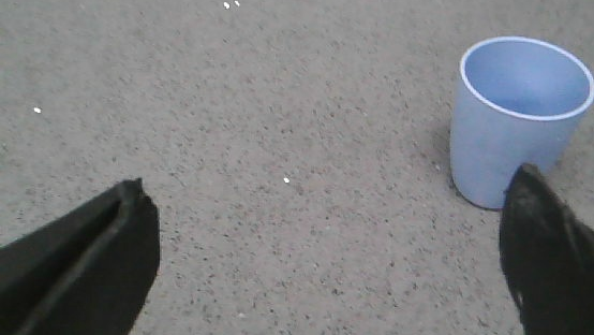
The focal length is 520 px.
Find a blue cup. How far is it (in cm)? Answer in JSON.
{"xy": [525, 92], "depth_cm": 36.3}
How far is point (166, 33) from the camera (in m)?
0.520
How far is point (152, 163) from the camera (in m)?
0.399
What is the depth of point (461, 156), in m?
0.349
